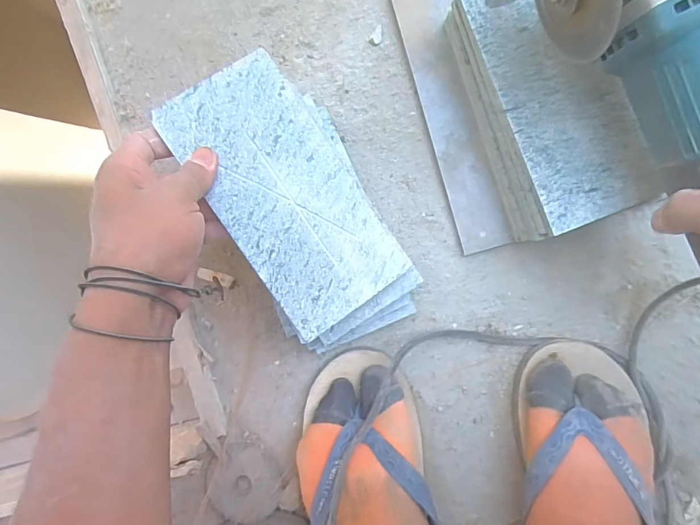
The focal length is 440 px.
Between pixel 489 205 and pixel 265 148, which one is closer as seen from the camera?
pixel 265 148

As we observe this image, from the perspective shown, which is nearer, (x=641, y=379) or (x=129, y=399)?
(x=129, y=399)

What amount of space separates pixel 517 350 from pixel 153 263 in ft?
1.05

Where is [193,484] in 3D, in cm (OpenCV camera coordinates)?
(-15.8, 22.4, 44.0)

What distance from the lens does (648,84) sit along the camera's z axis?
252mm

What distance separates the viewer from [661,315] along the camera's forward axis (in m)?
0.39

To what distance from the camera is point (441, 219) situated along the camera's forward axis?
39.9 centimetres

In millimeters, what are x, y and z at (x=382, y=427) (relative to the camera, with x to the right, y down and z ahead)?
(27, 140, 370)

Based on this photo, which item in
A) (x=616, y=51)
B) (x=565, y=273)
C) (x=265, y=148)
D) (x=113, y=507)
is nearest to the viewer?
(x=113, y=507)

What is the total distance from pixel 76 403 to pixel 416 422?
28.3cm

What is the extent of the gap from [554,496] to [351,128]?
13.96 inches

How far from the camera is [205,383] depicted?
0.41 metres

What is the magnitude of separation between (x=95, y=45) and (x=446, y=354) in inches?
16.98

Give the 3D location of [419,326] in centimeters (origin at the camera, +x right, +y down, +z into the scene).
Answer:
(6.6, 6.1, 41.1)

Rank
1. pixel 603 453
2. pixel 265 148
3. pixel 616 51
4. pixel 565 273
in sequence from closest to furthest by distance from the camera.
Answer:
pixel 616 51, pixel 265 148, pixel 603 453, pixel 565 273

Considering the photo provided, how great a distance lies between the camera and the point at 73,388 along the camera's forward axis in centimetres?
21.1

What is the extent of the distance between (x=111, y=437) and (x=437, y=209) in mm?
302

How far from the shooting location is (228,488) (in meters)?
0.42

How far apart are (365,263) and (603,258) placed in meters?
0.22

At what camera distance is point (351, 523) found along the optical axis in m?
0.36

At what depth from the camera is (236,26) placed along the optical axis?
39.9 cm

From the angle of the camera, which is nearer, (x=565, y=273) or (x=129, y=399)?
(x=129, y=399)

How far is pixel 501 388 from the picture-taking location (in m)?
0.41
